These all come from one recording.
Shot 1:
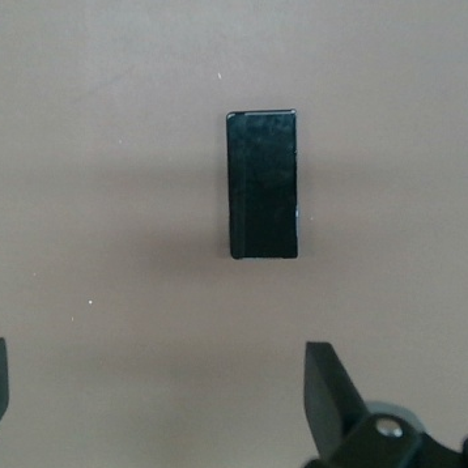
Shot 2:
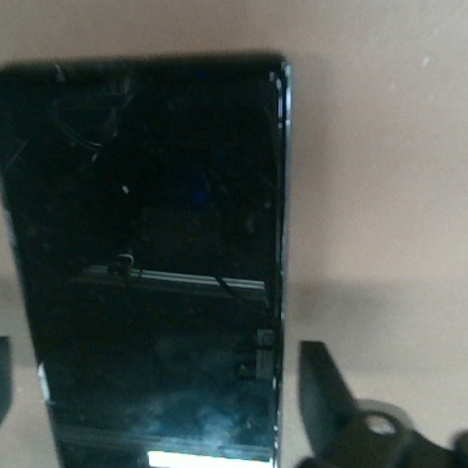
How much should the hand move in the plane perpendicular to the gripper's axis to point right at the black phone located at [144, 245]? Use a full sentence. The lateral and vertical move bringing the gripper in line with the black phone located at [144, 245] is 0.1 inches left and 1.8 inches up.
